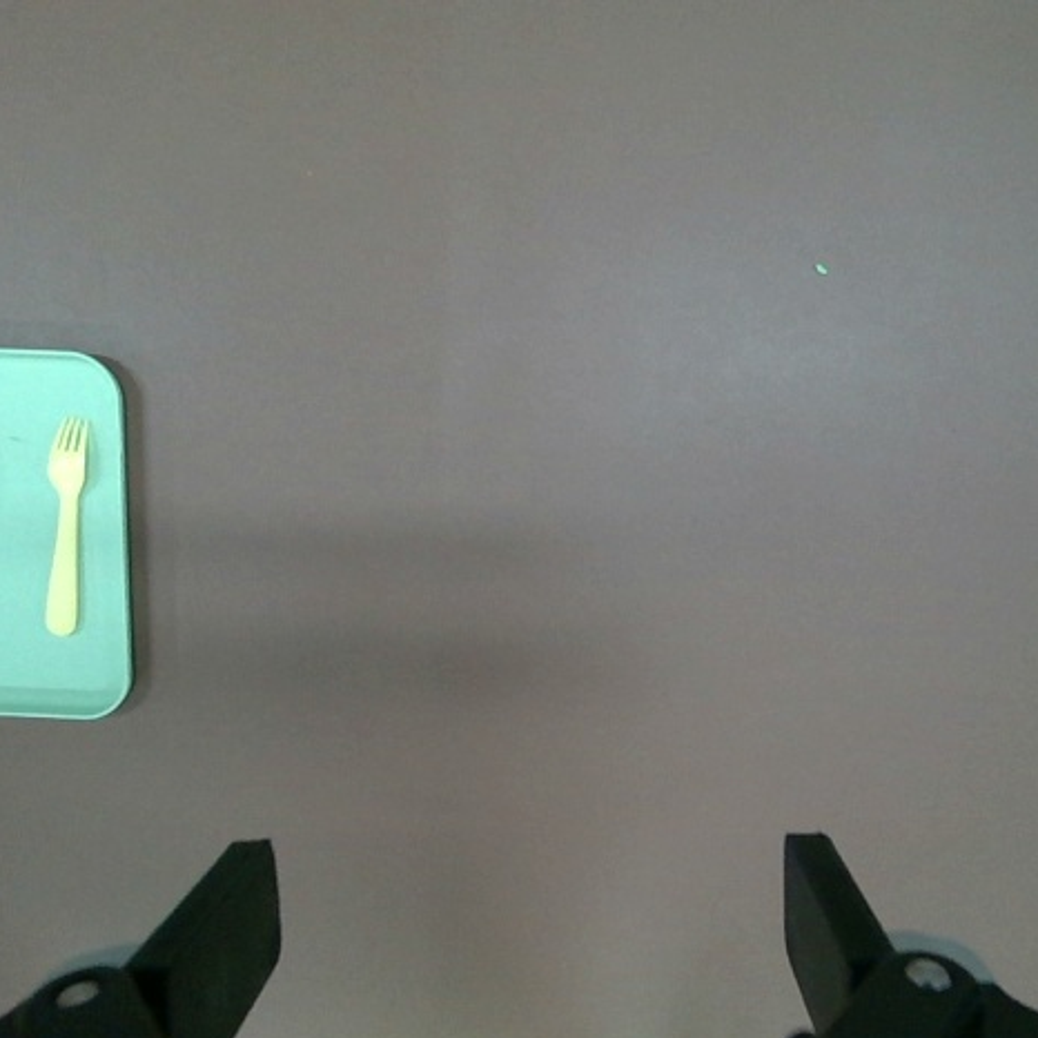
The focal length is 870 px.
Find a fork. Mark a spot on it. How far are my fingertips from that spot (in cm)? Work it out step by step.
Where the fingertips would meet: pixel (532, 851), depth ≈ 16.4 cm
Fork: pixel (72, 444), depth ≈ 60.1 cm
Ahead = object depth - fingertip depth = 60.1 - 16.4 = 43.7 cm
Right of the fingertips ≈ -35.2 cm
Down from the fingertips ≈ -12.6 cm
Distance = √(ahead² + right² + down²) = √(43.7² + (-35.2)² + (-12.6)²) = 57.5 cm
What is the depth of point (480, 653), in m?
0.623
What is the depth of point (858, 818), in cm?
63.5
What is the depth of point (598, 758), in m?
0.633
